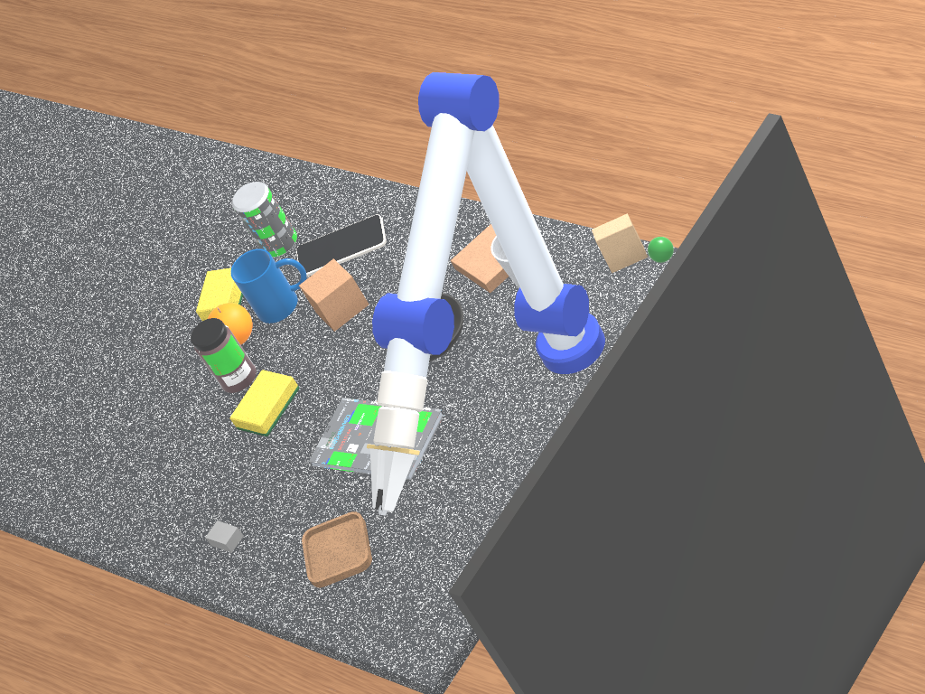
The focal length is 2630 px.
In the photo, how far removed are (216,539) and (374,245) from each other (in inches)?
23.51

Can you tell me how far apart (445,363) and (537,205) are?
1109 mm

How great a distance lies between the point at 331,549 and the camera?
3890 mm

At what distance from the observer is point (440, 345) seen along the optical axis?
358.8 cm

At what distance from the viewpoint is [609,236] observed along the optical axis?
3.99m

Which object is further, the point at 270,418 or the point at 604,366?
the point at 270,418

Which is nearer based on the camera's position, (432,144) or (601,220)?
(432,144)

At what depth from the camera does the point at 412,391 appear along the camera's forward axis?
3.57 meters

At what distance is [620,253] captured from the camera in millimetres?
4017

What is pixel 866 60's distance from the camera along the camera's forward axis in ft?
16.46

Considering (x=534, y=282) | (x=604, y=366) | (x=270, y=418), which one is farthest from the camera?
(x=270, y=418)

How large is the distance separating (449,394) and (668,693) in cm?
60.1

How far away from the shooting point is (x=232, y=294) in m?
4.30

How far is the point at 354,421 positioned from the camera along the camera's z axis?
4029 millimetres

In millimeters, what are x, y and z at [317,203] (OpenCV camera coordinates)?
(-243, -240, 4410)

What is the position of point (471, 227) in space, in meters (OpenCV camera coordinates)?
(0.015, -0.192, 4.229)

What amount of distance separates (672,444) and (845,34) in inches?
68.76

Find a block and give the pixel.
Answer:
(224, 536)
